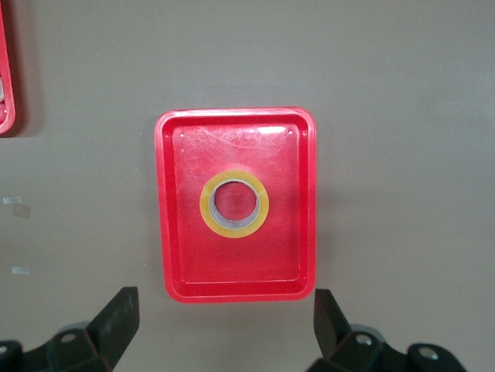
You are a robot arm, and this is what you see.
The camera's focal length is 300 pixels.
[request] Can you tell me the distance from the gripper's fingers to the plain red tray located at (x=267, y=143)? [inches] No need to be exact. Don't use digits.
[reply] Fifteen inches
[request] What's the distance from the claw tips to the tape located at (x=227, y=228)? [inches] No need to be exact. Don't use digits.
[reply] Thirteen inches
